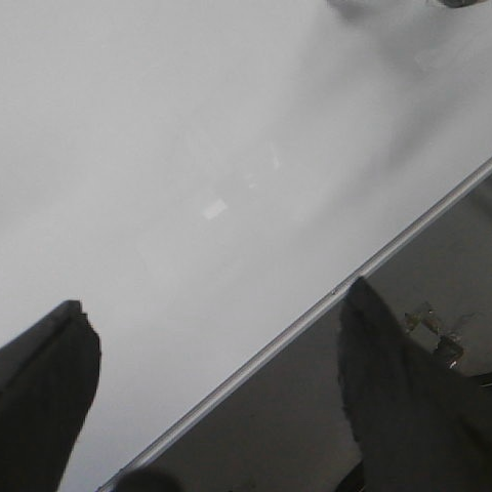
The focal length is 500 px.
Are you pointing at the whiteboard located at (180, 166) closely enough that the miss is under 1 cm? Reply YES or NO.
NO.
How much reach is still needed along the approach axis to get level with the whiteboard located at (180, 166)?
About 22.8 cm.
